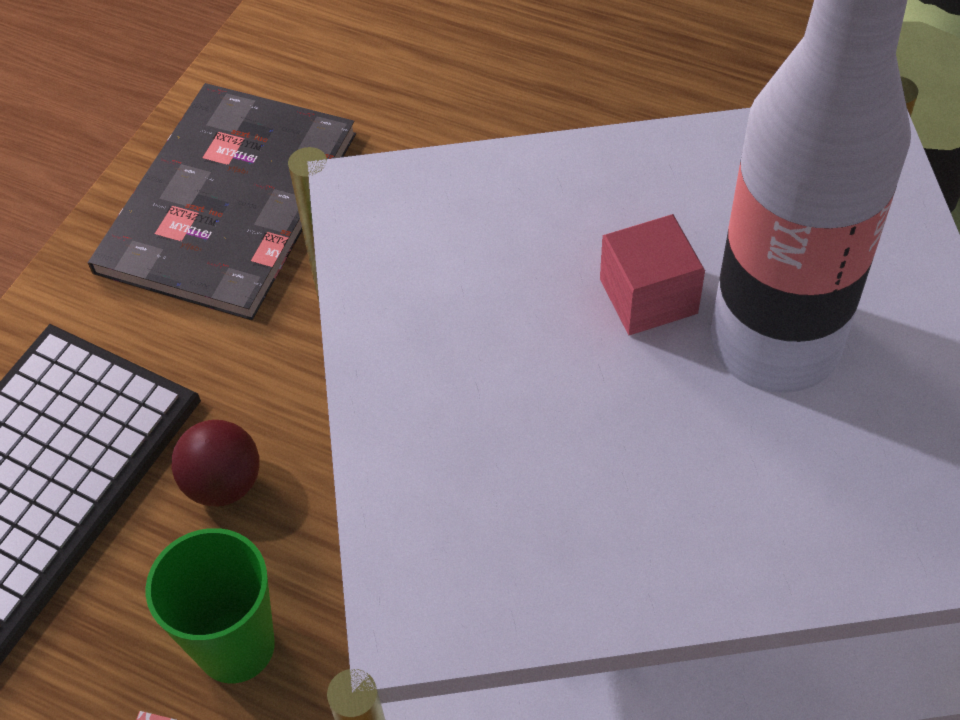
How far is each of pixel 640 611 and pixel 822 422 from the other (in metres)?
0.122

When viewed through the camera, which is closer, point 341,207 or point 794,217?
point 794,217

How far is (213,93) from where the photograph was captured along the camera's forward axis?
44.03 inches

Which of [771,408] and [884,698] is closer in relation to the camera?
[771,408]

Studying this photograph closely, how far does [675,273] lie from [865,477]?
12.0 centimetres

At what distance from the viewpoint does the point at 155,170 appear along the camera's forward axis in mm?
1074

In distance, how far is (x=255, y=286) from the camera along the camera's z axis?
1.008 metres

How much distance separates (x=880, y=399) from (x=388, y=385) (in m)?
0.219

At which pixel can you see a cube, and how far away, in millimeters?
(651, 274), 614 millimeters

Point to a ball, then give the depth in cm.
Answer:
(215, 463), 88.4 cm

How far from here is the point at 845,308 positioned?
575mm

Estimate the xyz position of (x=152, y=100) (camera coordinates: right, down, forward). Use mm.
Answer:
(-486, -385, 2068)

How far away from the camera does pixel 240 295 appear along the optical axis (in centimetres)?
100.4

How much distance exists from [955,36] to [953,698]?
15.30 inches

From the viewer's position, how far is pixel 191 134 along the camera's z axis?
1.094 metres

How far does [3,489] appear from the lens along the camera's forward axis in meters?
0.919

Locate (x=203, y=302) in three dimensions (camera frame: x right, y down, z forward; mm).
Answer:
(-202, -42, 1018)

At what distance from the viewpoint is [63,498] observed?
2.998 ft

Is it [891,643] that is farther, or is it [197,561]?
[197,561]
